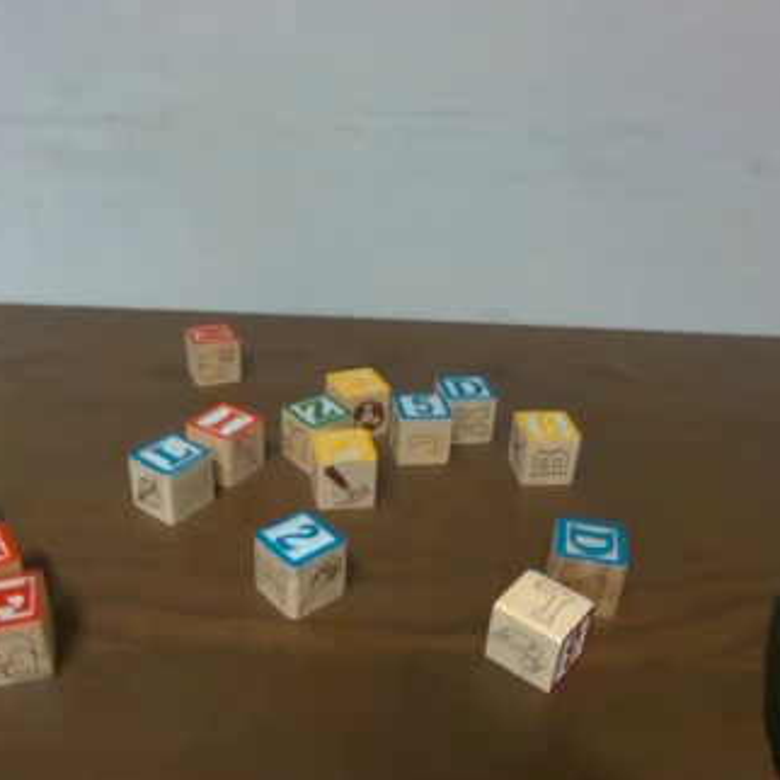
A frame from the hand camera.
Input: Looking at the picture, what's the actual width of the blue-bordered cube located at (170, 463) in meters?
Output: Probably around 0.044 m.
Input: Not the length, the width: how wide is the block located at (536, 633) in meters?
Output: Around 0.039 m across.
